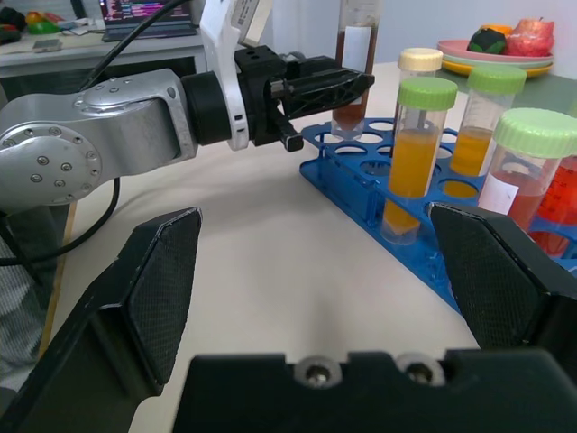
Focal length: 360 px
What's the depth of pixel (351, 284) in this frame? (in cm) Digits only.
23.9

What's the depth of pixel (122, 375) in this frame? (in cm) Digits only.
6.4

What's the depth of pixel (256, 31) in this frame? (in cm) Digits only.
23.5

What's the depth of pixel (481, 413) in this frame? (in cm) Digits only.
4.2

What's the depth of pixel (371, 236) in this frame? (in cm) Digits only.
27.9

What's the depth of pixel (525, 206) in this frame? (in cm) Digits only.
17.9

